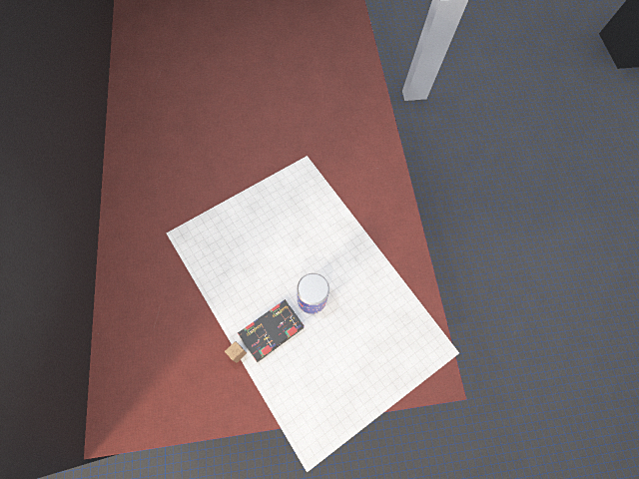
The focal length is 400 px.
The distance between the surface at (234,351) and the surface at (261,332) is 7.8 cm.
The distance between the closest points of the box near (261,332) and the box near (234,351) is 0.8 cm.
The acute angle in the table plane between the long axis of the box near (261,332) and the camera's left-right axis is 37 deg.
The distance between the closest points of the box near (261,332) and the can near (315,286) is 2.0 cm.
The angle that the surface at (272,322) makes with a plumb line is 90 deg.
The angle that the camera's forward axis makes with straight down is 22 deg.
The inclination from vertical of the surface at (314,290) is 90 deg.
